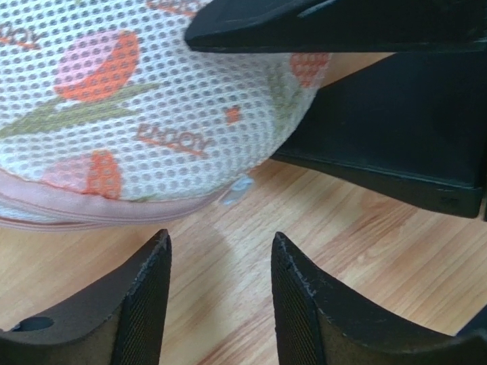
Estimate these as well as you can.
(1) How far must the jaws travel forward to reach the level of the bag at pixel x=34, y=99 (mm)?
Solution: 22
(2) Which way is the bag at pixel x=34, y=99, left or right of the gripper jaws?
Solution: left
